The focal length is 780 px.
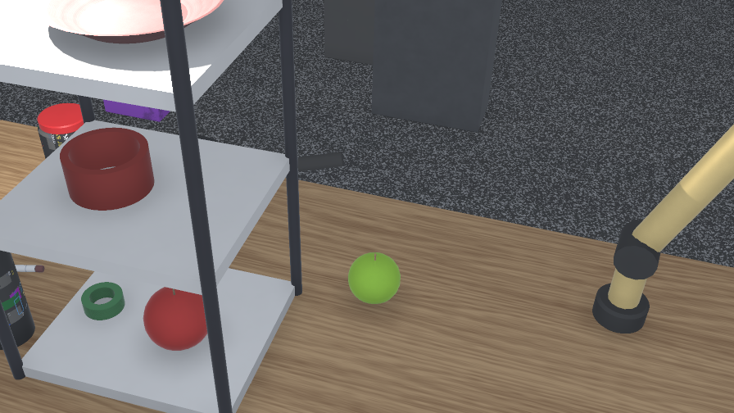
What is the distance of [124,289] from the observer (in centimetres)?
105.9

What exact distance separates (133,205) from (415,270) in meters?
0.43

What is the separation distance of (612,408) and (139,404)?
1.858 ft

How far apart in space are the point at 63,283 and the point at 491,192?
5.225ft

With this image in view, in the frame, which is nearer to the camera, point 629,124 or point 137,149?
point 137,149

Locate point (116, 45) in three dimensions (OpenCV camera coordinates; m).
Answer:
(-0.227, -0.146, 0.707)

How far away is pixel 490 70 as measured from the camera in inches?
106.83

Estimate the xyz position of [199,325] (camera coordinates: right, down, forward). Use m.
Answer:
(-0.202, 0.144, 0.943)

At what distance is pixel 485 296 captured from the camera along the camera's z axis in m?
1.09

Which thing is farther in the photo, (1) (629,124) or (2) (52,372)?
(1) (629,124)

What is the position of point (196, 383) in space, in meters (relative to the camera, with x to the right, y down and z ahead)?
(-0.204, 0.212, 0.934)

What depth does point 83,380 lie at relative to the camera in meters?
0.93

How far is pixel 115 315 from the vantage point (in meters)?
1.02

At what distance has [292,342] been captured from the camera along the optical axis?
101.5 cm

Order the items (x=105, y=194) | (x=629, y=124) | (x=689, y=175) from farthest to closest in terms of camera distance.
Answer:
1. (x=629, y=124)
2. (x=689, y=175)
3. (x=105, y=194)

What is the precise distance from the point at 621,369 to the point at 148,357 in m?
0.59

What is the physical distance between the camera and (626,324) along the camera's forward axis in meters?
1.02

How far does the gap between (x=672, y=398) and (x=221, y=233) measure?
22.92 inches

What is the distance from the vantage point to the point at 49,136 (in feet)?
4.10

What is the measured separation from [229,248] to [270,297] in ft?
0.84

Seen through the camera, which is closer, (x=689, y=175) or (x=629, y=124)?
(x=689, y=175)

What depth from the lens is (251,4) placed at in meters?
0.79

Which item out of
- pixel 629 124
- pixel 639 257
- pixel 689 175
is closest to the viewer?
pixel 689 175
